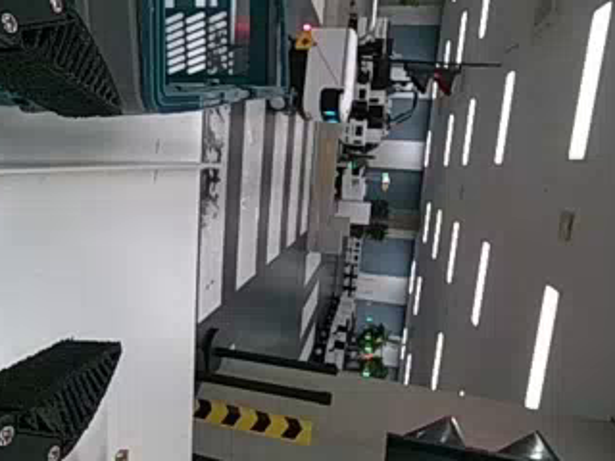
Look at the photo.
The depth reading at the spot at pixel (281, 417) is 2.49 metres.
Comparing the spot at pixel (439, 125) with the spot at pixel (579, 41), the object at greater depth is the spot at pixel (439, 125).
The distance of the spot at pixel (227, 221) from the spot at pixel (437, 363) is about 6.83 metres.
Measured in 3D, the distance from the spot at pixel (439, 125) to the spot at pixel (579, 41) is 6.83 metres.
